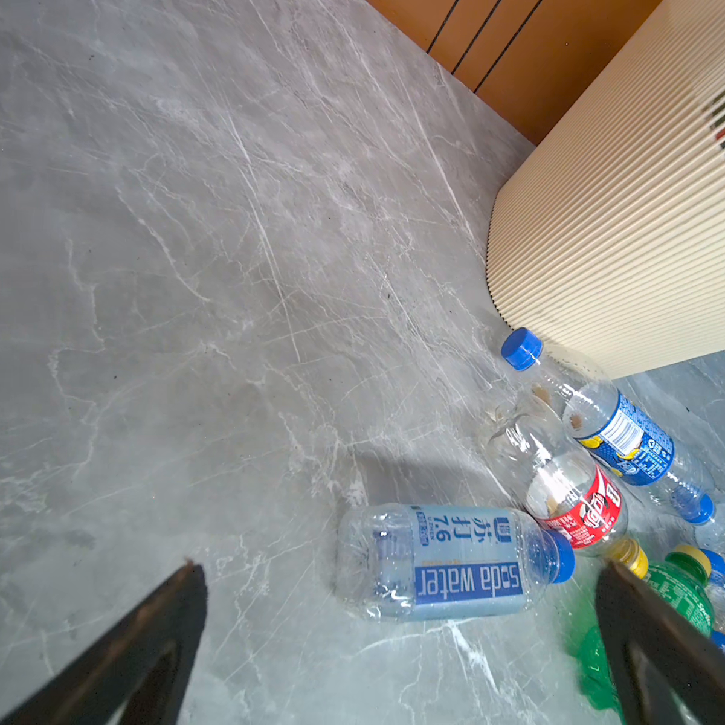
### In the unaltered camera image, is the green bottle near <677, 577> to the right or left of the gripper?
Right.

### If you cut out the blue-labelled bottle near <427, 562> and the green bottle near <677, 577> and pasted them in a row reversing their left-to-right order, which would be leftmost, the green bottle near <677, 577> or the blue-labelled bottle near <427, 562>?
The green bottle.

